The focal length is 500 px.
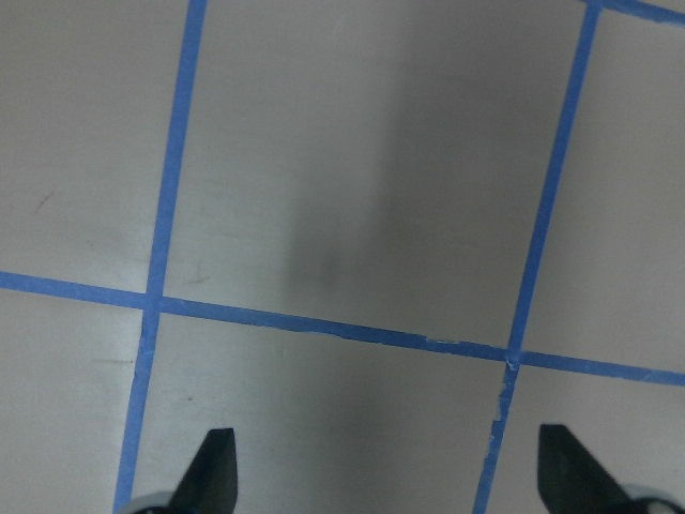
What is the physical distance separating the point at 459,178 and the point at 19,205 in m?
0.267

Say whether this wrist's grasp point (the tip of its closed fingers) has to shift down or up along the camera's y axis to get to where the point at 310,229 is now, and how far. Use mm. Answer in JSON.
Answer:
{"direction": "up", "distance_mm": 76}

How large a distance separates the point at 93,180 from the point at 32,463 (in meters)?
0.182

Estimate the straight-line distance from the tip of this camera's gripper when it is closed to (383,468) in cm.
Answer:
19.8

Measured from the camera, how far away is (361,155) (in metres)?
0.311

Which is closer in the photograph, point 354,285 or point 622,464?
point 354,285

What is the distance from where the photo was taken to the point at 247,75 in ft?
0.973

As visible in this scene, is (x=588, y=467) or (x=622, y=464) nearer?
(x=588, y=467)

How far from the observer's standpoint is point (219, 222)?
306 millimetres

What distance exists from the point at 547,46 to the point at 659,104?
88 mm

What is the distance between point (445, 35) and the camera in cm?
30.7

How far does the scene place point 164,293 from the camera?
30.7cm

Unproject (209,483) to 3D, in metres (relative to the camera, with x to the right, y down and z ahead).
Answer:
(-0.032, 0.053, 0.118)

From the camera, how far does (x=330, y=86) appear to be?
0.303m

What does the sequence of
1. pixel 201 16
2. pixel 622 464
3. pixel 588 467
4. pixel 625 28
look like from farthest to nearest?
1. pixel 622 464
2. pixel 625 28
3. pixel 201 16
4. pixel 588 467

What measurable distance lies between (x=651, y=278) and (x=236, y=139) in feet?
0.968

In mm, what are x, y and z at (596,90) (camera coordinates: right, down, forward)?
(164, -110, 323)

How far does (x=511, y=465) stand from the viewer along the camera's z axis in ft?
1.147

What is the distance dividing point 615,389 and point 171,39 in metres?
0.372

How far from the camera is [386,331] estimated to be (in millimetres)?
327

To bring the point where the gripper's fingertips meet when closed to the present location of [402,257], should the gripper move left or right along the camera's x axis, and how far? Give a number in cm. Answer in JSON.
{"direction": "right", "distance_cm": 2.5}

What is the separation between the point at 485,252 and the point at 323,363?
0.424ft

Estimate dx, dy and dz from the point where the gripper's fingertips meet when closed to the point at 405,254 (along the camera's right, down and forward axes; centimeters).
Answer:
(2.6, -6.0, 16.2)

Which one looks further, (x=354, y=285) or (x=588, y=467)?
(x=354, y=285)

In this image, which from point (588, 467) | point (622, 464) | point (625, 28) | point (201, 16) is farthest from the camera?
point (622, 464)

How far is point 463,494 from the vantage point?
348 millimetres

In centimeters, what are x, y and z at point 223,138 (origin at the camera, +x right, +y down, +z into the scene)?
(-7.4, -7.3, 30.0)
